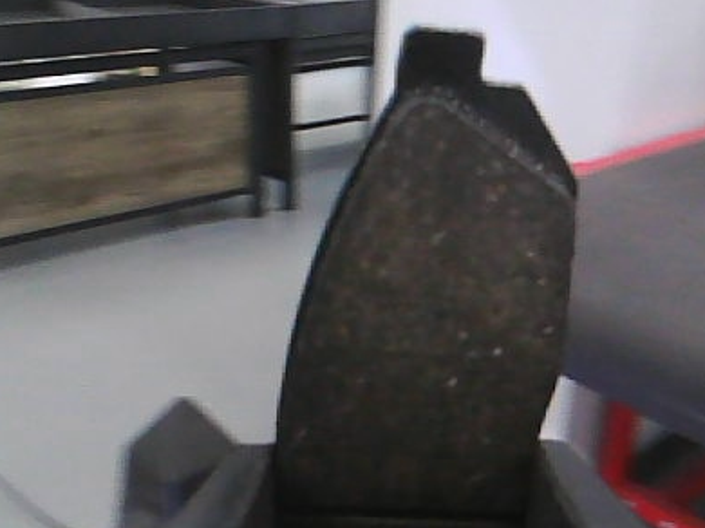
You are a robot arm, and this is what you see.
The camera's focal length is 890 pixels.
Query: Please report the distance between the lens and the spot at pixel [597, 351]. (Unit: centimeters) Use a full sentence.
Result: The spot at pixel [597, 351] has a depth from the camera of 85.4 cm.
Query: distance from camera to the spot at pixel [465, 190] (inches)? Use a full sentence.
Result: From the lens, the spot at pixel [465, 190] is about 4.3 in away.
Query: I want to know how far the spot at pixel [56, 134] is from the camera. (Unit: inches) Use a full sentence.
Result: Measured from the camera, the spot at pixel [56, 134] is 116.7 in away.
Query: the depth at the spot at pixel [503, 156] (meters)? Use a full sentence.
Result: The spot at pixel [503, 156] appears at a camera distance of 0.110 m.
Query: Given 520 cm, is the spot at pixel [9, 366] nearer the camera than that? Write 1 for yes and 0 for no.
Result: 1
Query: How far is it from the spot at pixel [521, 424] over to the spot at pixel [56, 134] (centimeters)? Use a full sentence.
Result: Between the spot at pixel [521, 424] and the spot at pixel [56, 134], the distance is 304.5 cm.
